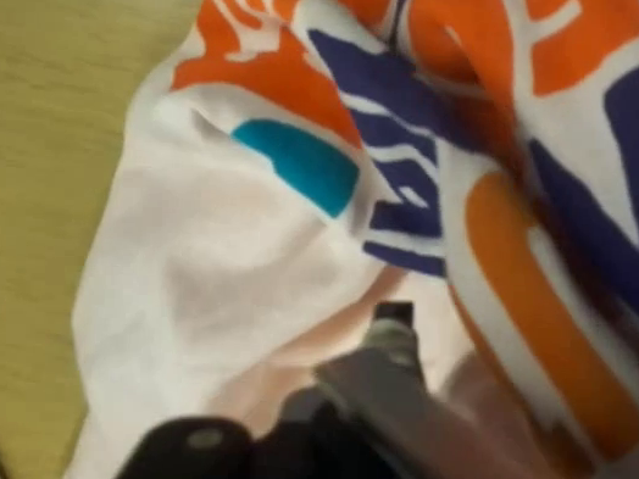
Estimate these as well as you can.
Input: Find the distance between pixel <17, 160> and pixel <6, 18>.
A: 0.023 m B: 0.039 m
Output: B
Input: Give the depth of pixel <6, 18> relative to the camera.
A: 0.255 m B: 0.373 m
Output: A
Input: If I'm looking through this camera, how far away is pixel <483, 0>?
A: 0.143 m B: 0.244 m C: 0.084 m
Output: A
